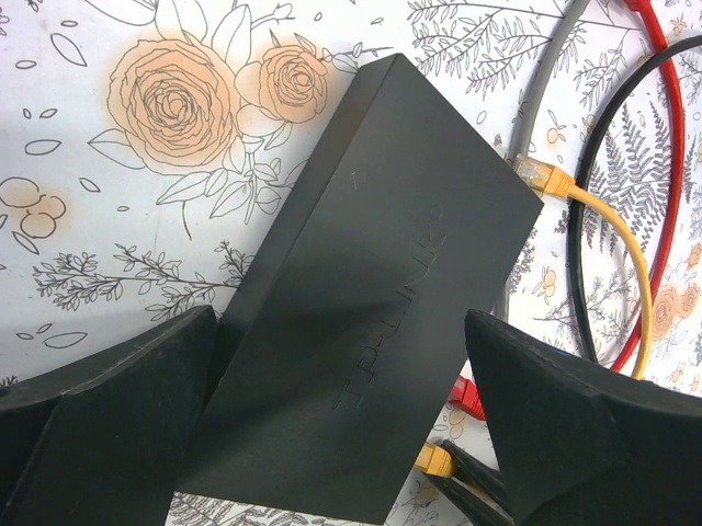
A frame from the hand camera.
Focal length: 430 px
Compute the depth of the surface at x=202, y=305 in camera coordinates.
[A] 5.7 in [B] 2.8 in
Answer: A
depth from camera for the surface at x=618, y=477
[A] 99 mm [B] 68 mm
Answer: B
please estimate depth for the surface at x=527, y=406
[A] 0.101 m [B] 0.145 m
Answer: A
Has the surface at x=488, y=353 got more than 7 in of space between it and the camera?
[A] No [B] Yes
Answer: A
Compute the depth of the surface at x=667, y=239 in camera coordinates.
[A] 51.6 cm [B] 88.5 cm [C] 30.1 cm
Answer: C
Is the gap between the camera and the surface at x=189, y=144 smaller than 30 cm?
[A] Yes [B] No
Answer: A
